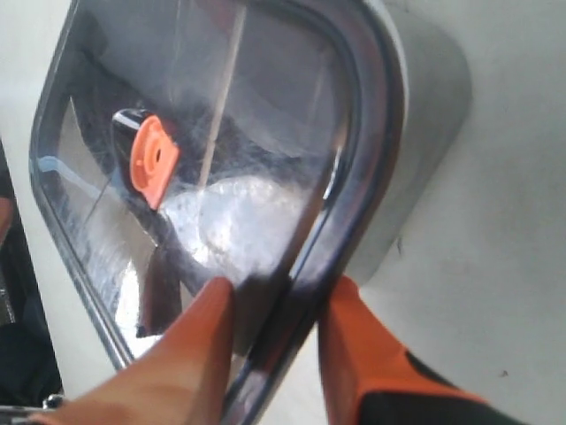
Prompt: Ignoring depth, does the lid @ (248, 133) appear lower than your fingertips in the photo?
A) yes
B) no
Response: B

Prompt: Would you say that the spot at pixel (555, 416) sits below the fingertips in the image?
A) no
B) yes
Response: B

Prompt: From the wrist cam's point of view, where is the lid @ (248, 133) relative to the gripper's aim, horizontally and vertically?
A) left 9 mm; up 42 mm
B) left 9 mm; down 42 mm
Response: A

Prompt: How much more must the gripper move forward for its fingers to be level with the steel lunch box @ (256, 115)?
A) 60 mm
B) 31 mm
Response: B

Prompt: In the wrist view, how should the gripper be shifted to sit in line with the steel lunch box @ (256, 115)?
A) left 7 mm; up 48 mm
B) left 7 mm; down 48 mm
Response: A

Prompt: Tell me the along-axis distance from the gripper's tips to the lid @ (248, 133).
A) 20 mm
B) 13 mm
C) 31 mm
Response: C

